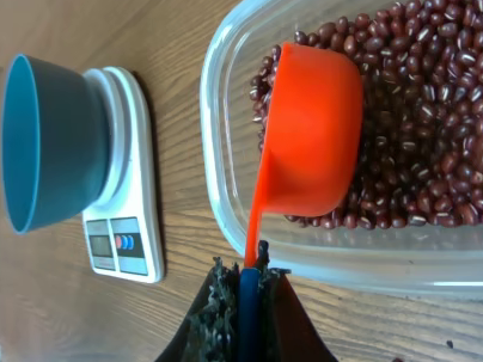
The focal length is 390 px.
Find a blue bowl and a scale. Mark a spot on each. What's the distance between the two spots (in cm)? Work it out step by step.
Blue bowl: at (55, 134), depth ≈ 30.8 cm
Scale: at (122, 232), depth ≈ 38.2 cm
Difference across the image ≈ 9.9 cm
Depth difference = 38.2 - 30.8 = 7.4 cm
Straight-line distance = √(difference across the image² + depth difference²) = √(9.9² + 7.4²) = 12.4 cm
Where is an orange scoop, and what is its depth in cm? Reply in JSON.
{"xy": [316, 100], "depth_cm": 12.5}
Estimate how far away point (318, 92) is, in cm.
12.6
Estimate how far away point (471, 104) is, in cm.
15.0
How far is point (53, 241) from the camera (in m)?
0.623
